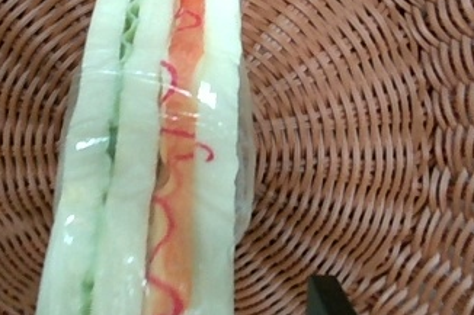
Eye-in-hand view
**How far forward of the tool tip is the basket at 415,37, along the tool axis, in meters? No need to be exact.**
0.08 meters.

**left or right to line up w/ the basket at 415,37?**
Right.

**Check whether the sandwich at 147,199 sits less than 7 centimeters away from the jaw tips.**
Yes.

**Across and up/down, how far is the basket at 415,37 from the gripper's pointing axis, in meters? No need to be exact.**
Right: 0.11 meters and up: 0.07 meters.

